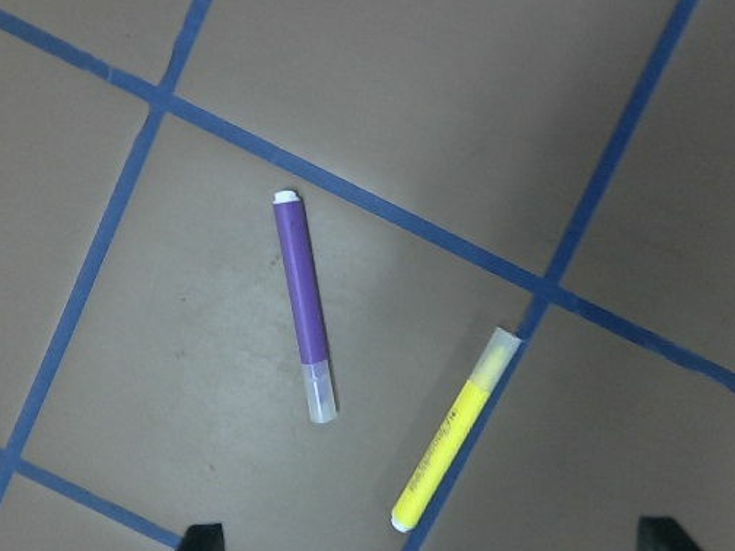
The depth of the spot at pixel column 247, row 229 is 39.1 cm.
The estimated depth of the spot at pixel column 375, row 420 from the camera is 40.0 cm.
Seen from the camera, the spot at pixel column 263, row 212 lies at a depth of 38.9 cm.
